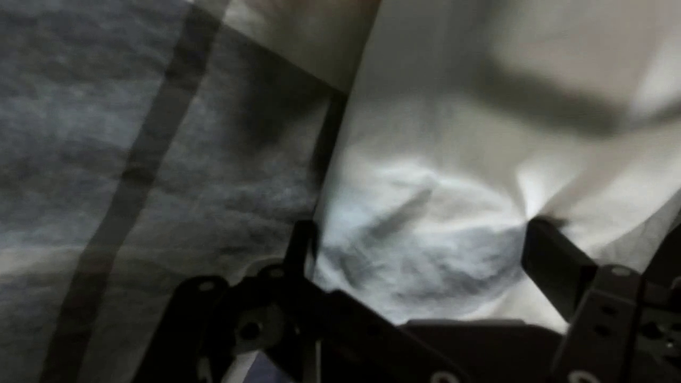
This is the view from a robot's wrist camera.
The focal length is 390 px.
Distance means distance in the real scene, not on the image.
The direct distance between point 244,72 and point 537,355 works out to 11.1 centimetres.
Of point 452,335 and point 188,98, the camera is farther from point 188,98.
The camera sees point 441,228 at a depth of 14.4 centimetres.
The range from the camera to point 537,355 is 8.5 centimetres.
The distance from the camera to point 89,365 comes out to 12.4 centimetres.
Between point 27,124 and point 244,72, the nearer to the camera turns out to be point 27,124.
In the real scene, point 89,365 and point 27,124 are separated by 7.8 centimetres, point to point.
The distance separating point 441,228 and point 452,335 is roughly 5.7 centimetres.
